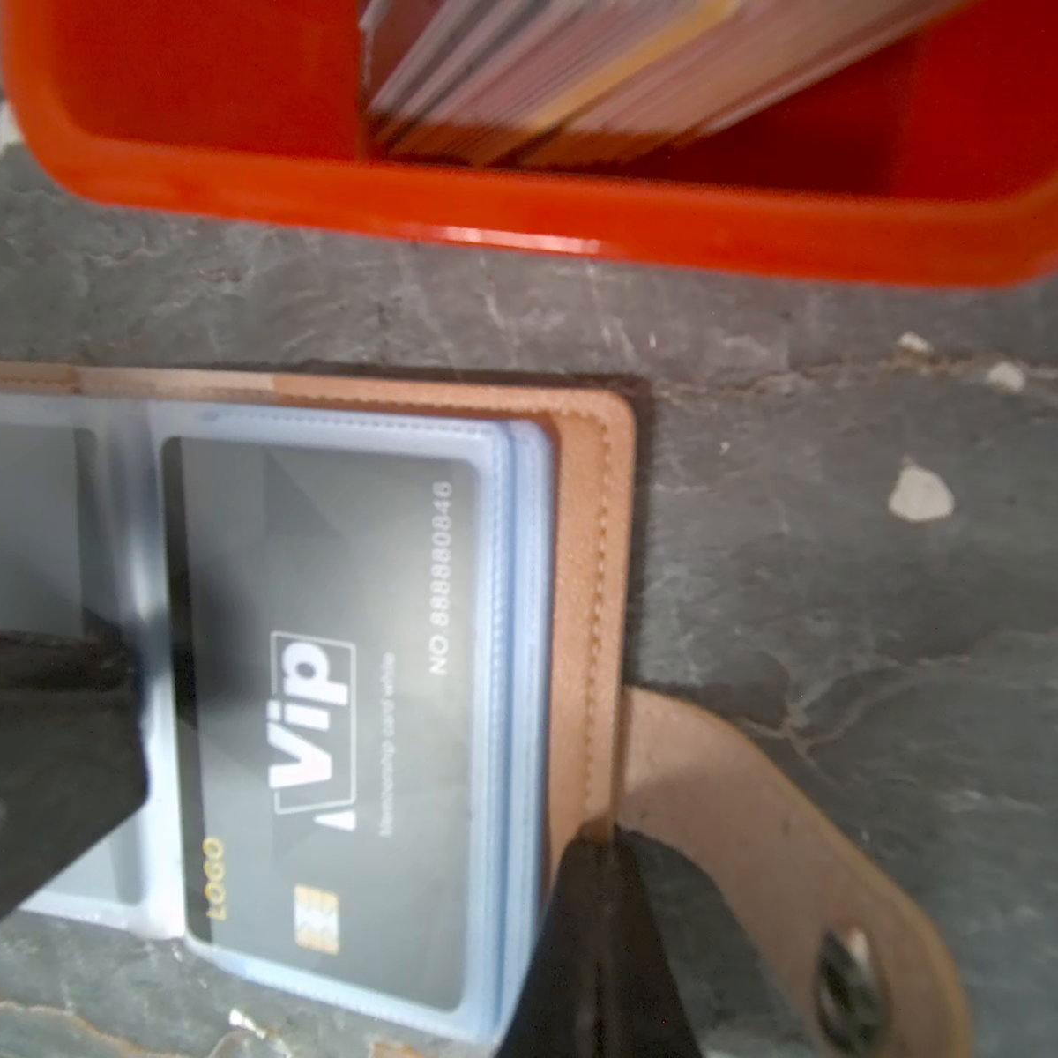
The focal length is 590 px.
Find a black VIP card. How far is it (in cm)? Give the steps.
Location: (321, 548)
Opposite edges: (298, 968), (328, 451)
Apparent size = √((328 − 298)² + (968 − 451)²) = 518 px
Real size ≈ 8.5 cm
Distance = focal length × real size / apparent size = 590 × 8.5 / 518 = 9.7 cm
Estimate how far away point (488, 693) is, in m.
0.088
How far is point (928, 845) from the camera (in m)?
0.085
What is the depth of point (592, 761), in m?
0.090
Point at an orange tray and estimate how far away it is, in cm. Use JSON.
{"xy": [191, 100], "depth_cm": 6.5}
